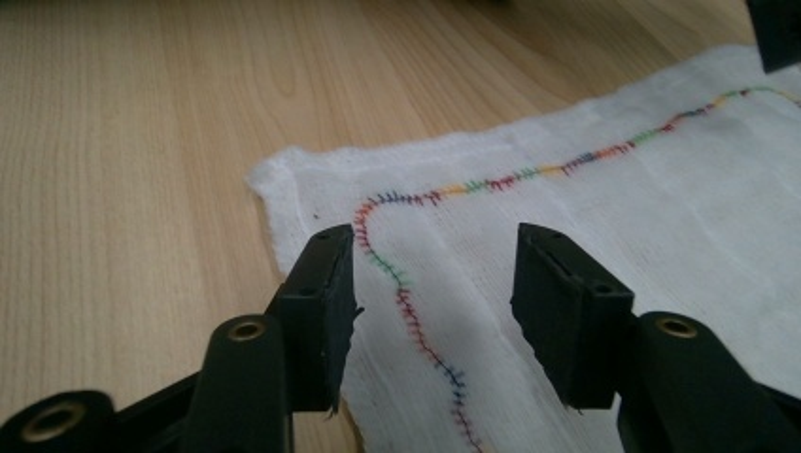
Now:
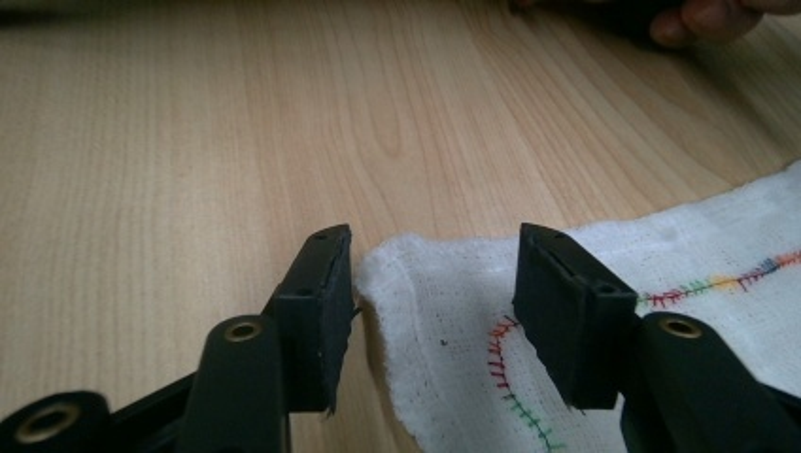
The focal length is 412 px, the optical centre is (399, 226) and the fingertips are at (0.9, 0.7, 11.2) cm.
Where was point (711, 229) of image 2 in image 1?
[545, 134]
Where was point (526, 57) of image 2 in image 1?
[405, 19]
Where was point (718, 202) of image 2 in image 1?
[555, 116]
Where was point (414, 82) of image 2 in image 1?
[309, 42]
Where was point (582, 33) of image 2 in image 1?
out of view
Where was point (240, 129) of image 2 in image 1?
[160, 82]
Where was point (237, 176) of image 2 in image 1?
[156, 116]
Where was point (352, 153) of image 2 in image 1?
[253, 95]
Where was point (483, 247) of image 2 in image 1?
[357, 154]
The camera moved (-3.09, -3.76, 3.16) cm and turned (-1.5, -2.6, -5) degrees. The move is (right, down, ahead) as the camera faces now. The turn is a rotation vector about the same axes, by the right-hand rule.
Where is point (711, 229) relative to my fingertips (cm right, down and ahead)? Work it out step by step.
Match in image 1: (545, 134)
Lens distortion: small
Without the rotation = (545, 134) rotated by (1.5, 2.6, 5) degrees = (576, 135)
Disparity in x = 576 - 711 = -135 px
Pixels from centre = 576 - 399 = 177 px
Depth = (focal length * move right - pixels from centre * move ahead) / disparity = (412 * (-3.09) - 177 * 3.16) / (-135) = (-1273.08 - 559.32) / (-135) = -1832.4 / (-135) = 13.6 cm
Right of the camera = (x - centre x) * depth / focal length = (711 - 399) * 13.6 / 412 = 10.3 cm
Down from the camera = (y - centre y) * depth / focal length = (229 - 226) * 13.6 / 412 = 0.1 cm
Offset = (right, down, depth) - fingertips = (10.3, 0.1, 13.6) - (0.9, 0.7, 11.2) = (9.4, -0.6, 2.4) cm
Is that point where the fingertips would close? no
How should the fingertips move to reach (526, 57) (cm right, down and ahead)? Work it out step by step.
Match in image 1: (405, 19)
Lens distortion: small
Without the rotation = (405, 19) rotated by (1.5, 2.6, 5) degrees = (443, 7)
Disparity in x = 443 - 526 = -83 px
Pixels from centre = 443 - 399 = 44 px
Depth = (focal length * move right - pixels from centre * move ahead) / disparity = (412 * (-3.09) - 44 * 3.16) / (-83) = (-1273.08 - 139.04) / (-83) = -1412.12 / (-83) = 17.0 cm
Right of the camera = (x - centre x) * depth / focal length = (526 - 399) * 17.0 / 412 = 5.2 cm
Down from the camera = (y - centre y) * depth / focal length = (57 - 226) * 17.0 / 412 = -7.0 cm
Offset = (right, down, depth) - fingertips = (5.2, -7.0, 17.0) - (0.9, 0.7, 11.2) = (4.3, -7.7, 5.8) cm
Is that point where the fingertips would close? no
